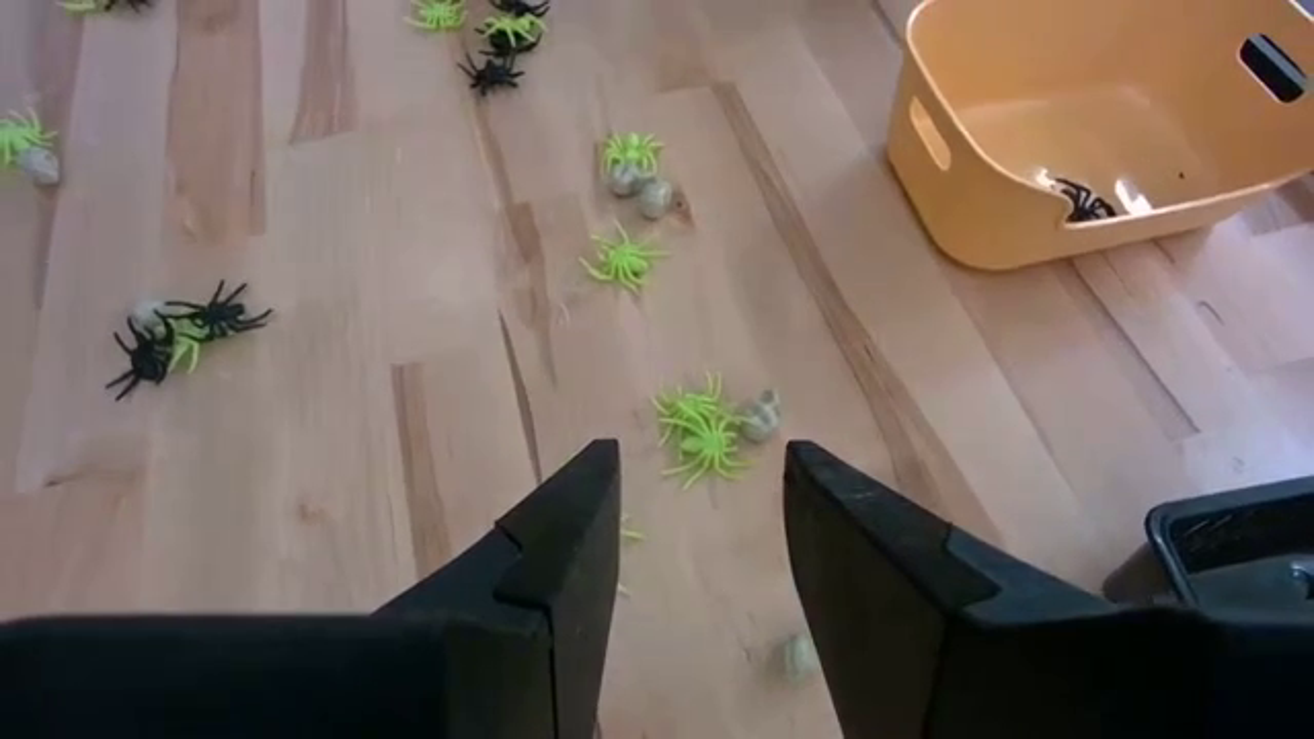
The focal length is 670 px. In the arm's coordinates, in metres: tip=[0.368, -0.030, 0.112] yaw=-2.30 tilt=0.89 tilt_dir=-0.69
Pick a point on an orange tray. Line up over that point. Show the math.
Orange tray: pixel (986, 206)
Going straight down, the gripper lands at: (700, 606)
Gap right in the image ≈ 0.102 m
Gap up in the image ≈ 0.126 m
Image right, in the arm's axes = (cos(yaw), sin(yaw)) = (cos(-2.30), sin(-2.30)) = (-0.666, -0.746)
Image up, in the arm's axes = (-sin(yaw), cos(yaw)) = (0.746, -0.666)
Move = gap right × image right + gap up × image up = 0.102 × (-0.666, -0.746) + 0.126 × (0.746, -0.666) = (0.026, -0.160) m
Goal = tip + move = (0.368, -0.030) + (0.026, -0.160) = (0.394, -0.190) m
Distance to move = √(0.026² + (-0.160)²) = 0.162 m
Lined up to begin with (within 0.02 m)? 0.162 ≥ 0.02, so no
